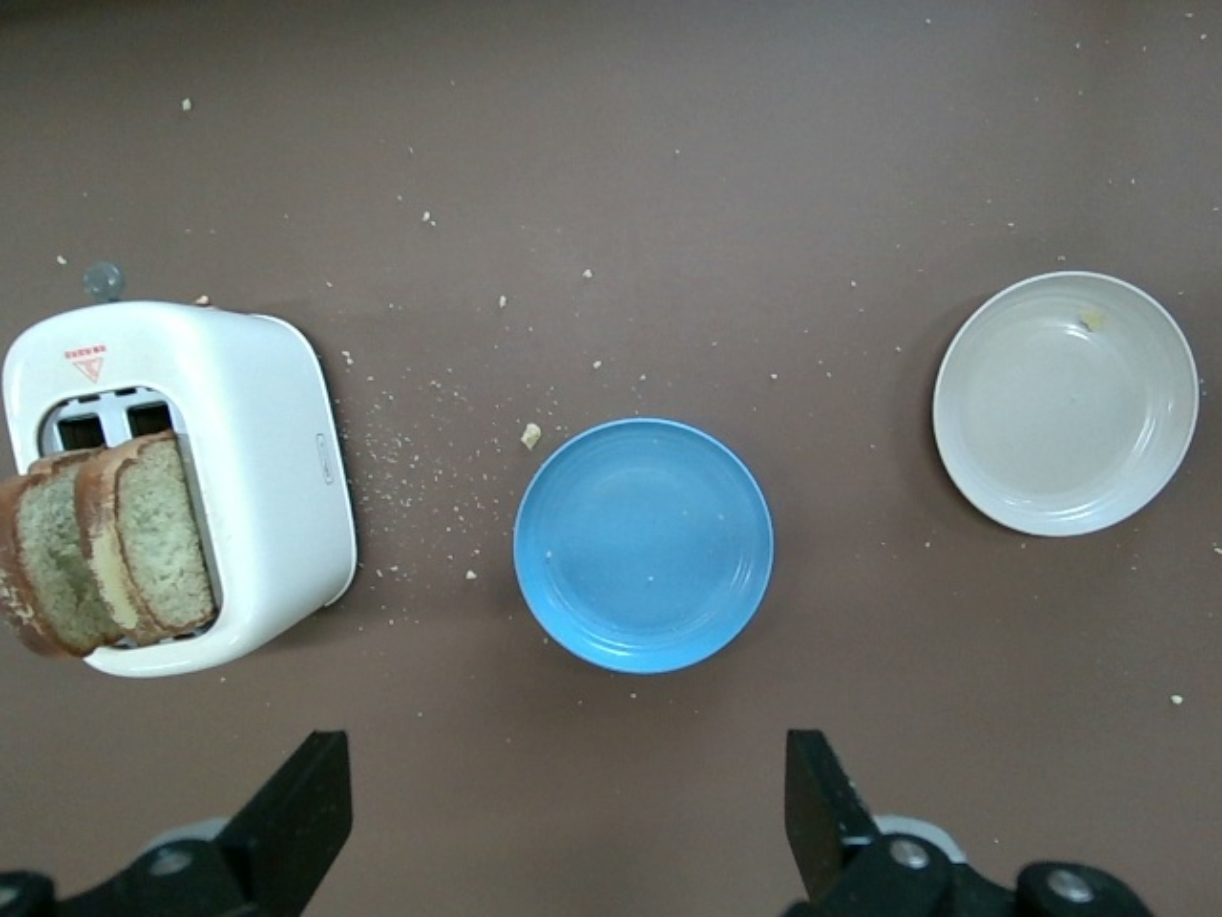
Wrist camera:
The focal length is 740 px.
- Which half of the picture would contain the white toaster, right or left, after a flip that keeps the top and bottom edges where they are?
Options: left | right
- right
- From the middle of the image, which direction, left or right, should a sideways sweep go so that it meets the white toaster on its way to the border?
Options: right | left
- left
